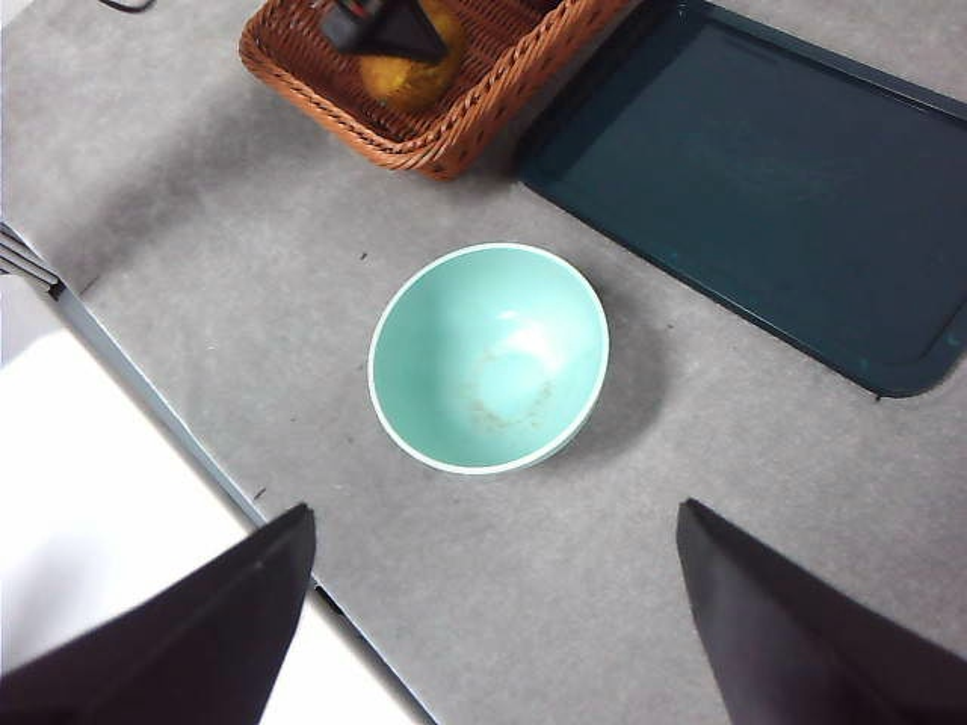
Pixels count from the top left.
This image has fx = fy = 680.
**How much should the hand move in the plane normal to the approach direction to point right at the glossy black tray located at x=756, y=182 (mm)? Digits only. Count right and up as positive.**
144, 27

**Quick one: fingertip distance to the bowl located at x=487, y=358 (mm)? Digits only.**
261

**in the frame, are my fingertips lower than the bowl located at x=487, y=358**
yes

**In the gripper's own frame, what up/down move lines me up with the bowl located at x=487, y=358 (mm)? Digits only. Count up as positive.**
-66

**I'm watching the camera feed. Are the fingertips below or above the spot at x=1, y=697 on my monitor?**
above

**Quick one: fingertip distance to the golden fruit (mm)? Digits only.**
366

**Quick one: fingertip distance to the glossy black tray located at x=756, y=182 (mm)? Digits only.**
320

